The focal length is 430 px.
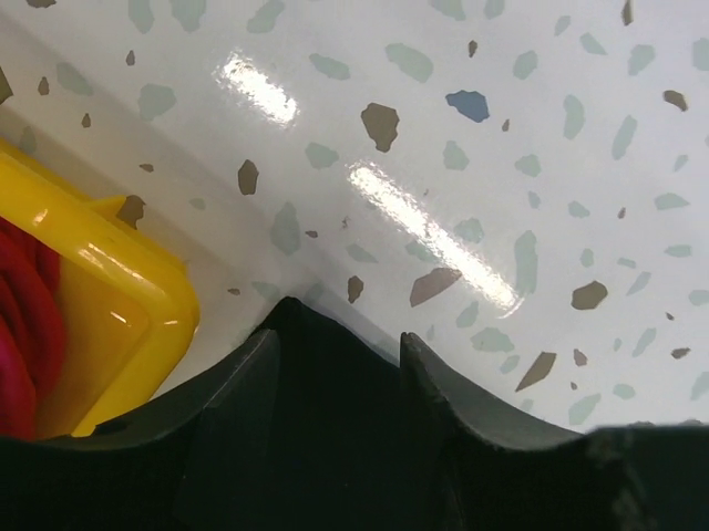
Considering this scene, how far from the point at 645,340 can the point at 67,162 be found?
27.7 centimetres

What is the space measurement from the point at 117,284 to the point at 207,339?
7.7 centimetres

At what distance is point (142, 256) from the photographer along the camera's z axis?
0.396ft

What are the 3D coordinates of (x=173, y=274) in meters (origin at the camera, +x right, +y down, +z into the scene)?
(-0.055, 0.002, 0.126)

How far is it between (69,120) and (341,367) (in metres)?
0.150

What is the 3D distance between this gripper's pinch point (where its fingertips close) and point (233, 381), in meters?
0.055

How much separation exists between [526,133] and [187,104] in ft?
0.460

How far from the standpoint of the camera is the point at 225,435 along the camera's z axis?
8.8cm

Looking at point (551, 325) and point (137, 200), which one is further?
point (551, 325)

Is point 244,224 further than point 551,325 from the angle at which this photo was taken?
No

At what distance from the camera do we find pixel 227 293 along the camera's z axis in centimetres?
18.6

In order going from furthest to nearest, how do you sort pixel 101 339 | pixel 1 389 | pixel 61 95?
pixel 101 339
pixel 61 95
pixel 1 389

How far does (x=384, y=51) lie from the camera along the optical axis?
0.170 metres

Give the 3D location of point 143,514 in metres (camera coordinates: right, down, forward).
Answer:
(-0.030, 0.034, 0.058)

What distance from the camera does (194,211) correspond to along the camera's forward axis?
0.577 feet

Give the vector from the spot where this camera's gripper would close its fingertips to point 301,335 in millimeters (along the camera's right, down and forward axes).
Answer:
(-19, 6, 46)

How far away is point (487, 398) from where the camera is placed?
0.091 m

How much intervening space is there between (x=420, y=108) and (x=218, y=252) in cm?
10.3

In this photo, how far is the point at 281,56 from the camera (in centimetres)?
16.6

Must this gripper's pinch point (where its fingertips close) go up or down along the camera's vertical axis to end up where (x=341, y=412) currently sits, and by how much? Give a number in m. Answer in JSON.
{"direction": "down", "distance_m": 0.044}

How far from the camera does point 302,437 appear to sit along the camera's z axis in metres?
0.208

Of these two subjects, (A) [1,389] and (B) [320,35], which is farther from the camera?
(B) [320,35]

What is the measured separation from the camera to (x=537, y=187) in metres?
0.192

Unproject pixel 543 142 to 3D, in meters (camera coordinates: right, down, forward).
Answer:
(0.079, -0.056, 0.188)

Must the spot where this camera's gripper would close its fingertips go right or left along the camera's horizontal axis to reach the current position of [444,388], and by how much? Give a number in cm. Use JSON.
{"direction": "right", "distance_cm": 2.7}

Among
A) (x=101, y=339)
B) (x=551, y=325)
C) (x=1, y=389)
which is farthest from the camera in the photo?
(x=551, y=325)

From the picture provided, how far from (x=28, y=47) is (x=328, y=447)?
0.206 metres
